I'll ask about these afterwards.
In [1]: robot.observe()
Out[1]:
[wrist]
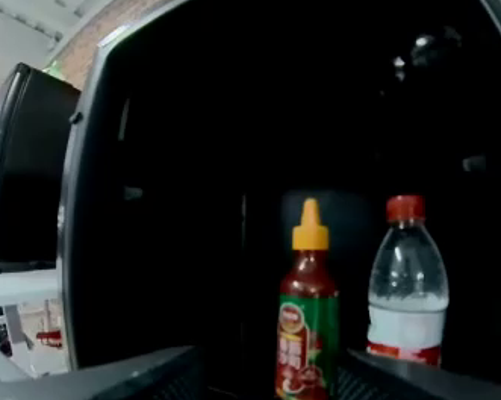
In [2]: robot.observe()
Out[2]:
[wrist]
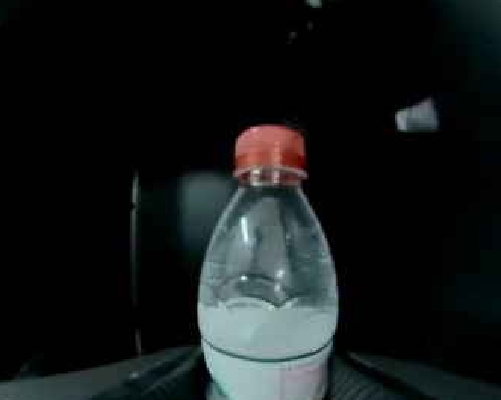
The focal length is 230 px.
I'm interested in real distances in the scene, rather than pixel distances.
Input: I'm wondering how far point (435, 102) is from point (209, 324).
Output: About 4.9 inches.
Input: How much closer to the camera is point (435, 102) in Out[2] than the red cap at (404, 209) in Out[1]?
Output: 3.1 inches.
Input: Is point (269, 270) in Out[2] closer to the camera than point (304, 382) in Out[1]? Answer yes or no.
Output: Yes.
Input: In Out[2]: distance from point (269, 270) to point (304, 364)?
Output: About 1.4 inches.
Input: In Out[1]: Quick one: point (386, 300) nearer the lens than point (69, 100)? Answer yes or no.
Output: Yes.
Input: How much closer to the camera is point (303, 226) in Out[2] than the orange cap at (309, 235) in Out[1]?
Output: 3.9 inches.
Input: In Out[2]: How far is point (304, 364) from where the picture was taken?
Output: About 2.6 inches.
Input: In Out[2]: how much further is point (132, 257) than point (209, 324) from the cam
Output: About 10.4 inches.
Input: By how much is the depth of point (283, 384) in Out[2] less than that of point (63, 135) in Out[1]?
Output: 17.9 inches.
